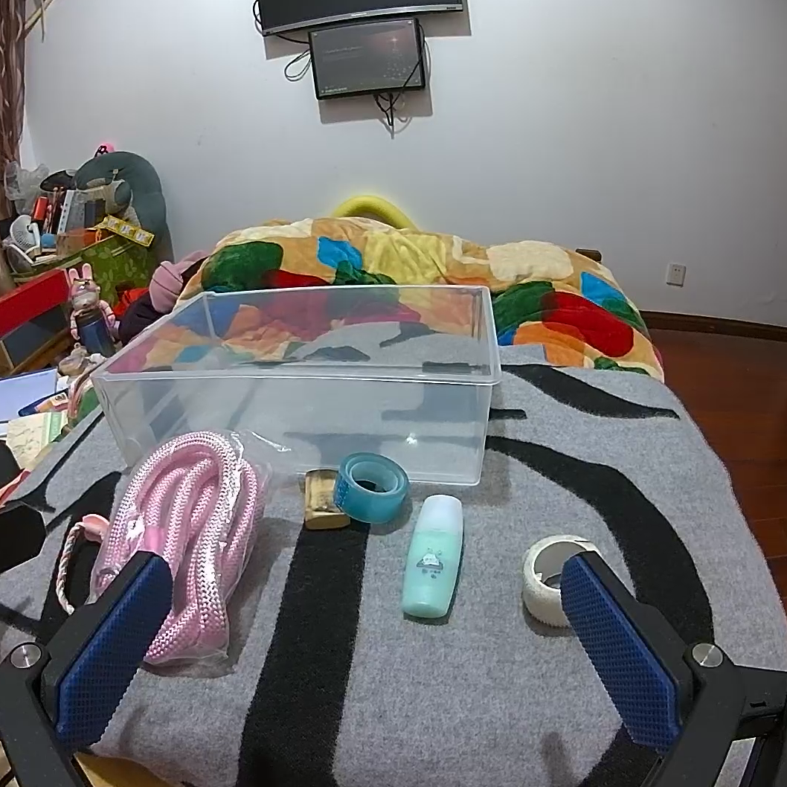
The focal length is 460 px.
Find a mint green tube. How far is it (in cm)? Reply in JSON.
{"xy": [434, 553], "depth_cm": 20.6}
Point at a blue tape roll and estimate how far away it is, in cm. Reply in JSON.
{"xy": [355, 500], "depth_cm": 23.5}
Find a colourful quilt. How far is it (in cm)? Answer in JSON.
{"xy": [558, 298], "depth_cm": 70.0}
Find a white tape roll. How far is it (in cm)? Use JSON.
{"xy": [550, 553], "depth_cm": 19.1}
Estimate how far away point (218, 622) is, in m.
0.17
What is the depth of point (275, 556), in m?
0.23
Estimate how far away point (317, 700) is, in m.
0.16
